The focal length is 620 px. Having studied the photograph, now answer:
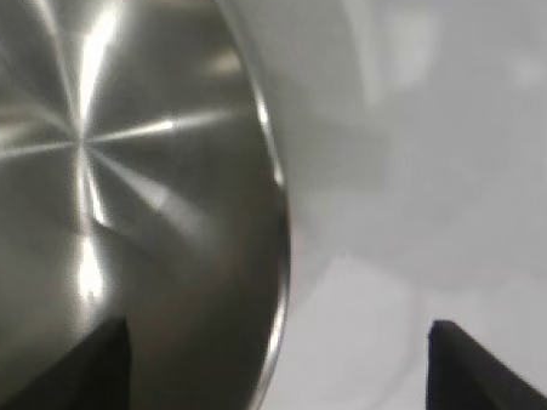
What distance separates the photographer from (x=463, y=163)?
23.8 cm

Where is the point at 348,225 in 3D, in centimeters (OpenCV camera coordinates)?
(3.2, 0.8, 26.0)

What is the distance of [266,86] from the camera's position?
0.258 meters

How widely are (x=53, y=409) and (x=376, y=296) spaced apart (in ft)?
0.630

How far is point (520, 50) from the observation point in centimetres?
22.1

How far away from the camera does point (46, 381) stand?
9.6 centimetres

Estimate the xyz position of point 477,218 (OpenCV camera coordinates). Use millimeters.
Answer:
(79, 5, 241)

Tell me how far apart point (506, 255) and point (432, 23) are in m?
0.093

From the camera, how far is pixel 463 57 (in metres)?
0.228

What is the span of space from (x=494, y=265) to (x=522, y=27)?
0.089 metres

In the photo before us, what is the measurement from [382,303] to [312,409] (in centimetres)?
6.5

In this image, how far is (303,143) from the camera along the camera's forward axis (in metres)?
0.258

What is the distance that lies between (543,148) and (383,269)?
78mm

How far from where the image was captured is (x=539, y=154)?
0.228 meters

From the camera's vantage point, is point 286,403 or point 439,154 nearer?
point 439,154

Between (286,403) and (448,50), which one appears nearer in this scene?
(448,50)

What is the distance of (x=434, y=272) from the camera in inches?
9.93

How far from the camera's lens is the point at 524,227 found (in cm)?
23.6

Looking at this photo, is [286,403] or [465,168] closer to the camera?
[465,168]

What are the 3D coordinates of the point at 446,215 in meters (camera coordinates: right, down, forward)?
(0.068, 0.004, 0.245)

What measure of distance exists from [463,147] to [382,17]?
58 mm
